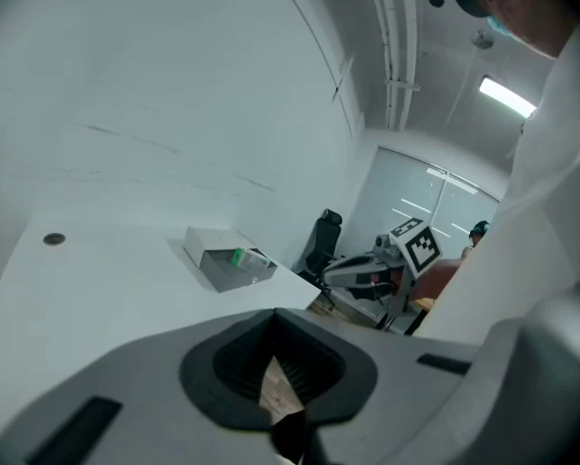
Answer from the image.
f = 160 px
The z-distance from the camera to the open box at (216, 269) is 0.394 m.
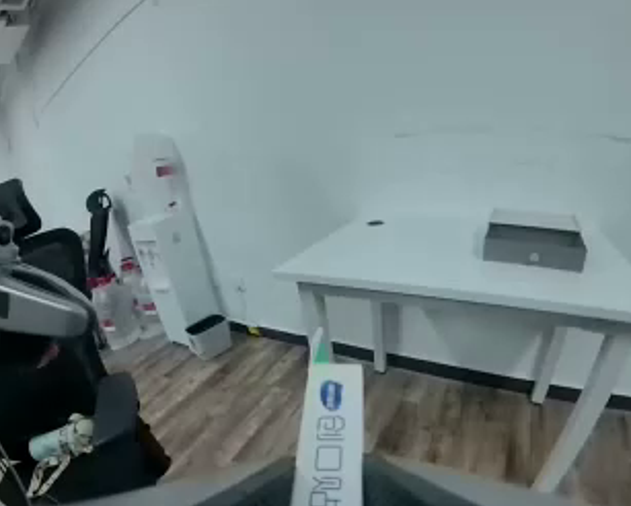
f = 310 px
The z-distance from the camera to the white table at (463, 278) is 0.612 m.
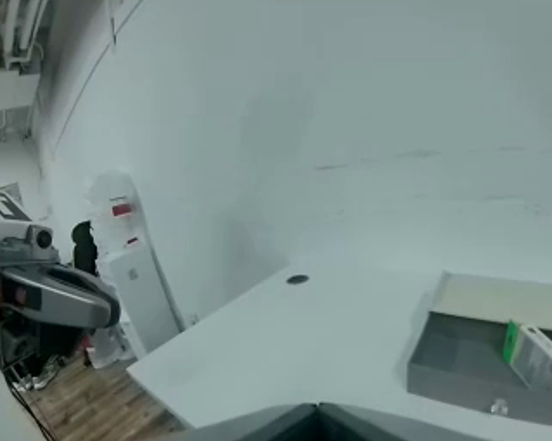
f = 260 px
The z-distance from the camera to the open box at (466, 367) is 0.270 m.
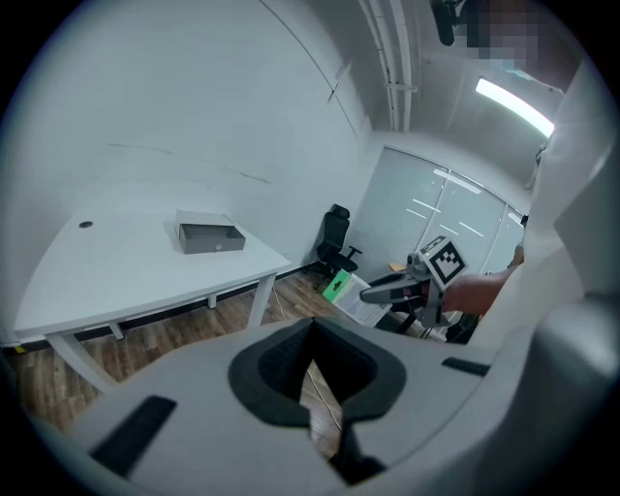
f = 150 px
The z-distance from the camera to pixel (363, 236) is 2.270 m.
